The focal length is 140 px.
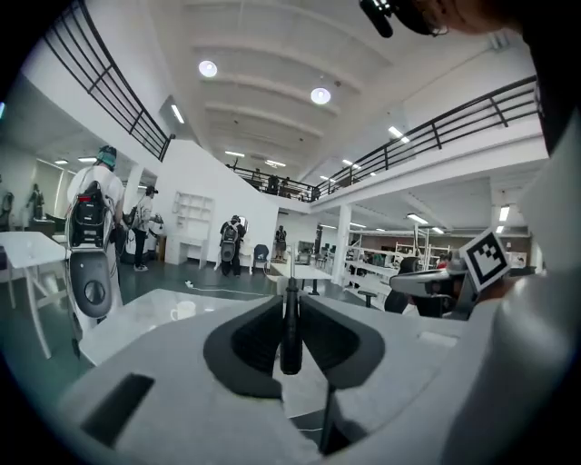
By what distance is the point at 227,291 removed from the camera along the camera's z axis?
2.41m

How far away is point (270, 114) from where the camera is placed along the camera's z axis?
5041mm

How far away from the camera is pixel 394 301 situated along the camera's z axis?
1188 millimetres

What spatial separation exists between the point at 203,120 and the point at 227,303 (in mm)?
7936

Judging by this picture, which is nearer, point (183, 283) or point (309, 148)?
point (183, 283)

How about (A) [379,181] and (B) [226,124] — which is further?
(B) [226,124]

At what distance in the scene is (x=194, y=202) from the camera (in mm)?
3463

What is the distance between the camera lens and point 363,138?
15.650 ft

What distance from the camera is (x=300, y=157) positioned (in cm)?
789.7

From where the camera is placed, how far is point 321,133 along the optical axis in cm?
588.4

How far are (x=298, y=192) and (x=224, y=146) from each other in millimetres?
5451

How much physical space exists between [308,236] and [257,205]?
392.5 cm

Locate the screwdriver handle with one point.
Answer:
[289, 328]

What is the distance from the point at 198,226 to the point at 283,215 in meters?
4.15

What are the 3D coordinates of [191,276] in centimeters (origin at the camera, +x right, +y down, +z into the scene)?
(-222.4, 106.9, 258.1)

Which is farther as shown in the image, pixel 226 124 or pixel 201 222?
pixel 226 124

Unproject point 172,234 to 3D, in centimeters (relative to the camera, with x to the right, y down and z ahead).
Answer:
(-340.8, 17.2, 321.8)

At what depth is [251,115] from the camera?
16.538ft
